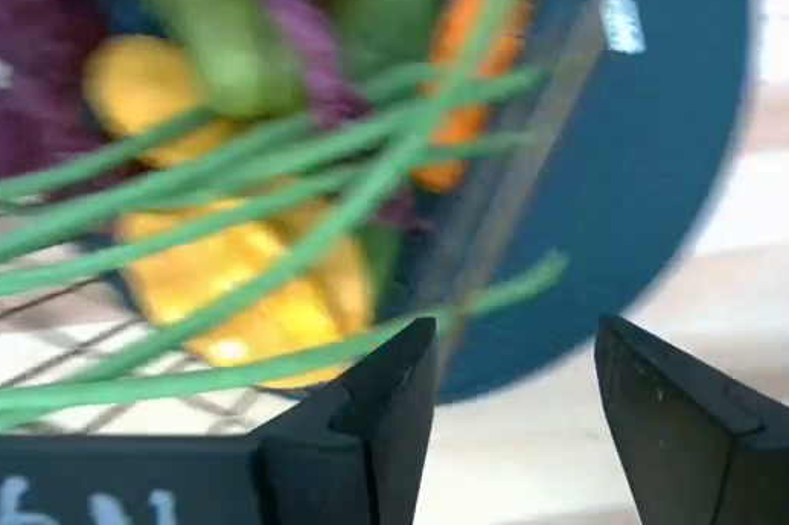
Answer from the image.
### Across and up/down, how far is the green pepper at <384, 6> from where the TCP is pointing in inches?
left by 1.8, then up by 3.2

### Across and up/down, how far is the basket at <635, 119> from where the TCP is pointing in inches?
right by 2.8, then up by 1.2

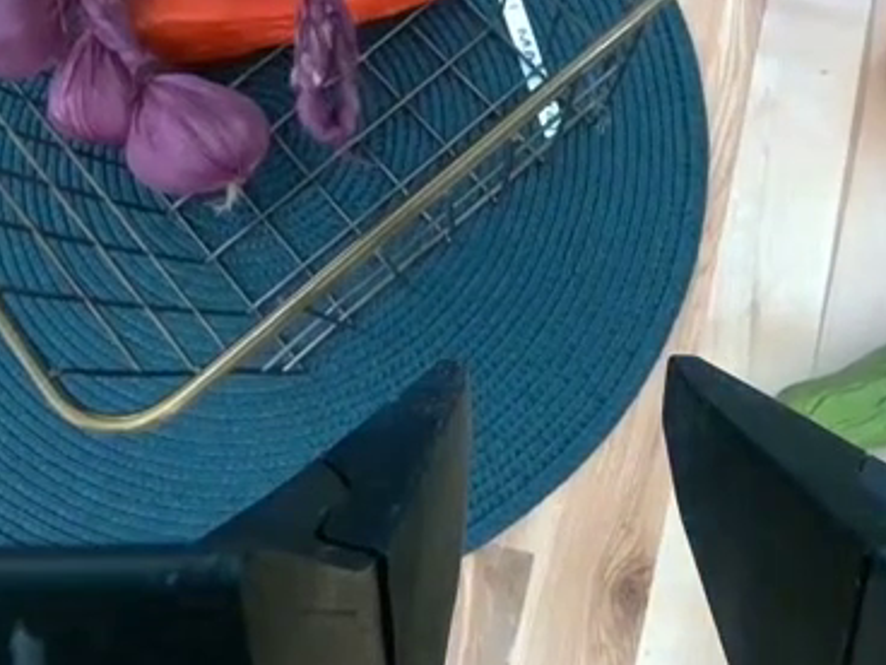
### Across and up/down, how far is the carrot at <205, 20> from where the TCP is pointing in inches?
left by 5.0, then up by 1.5

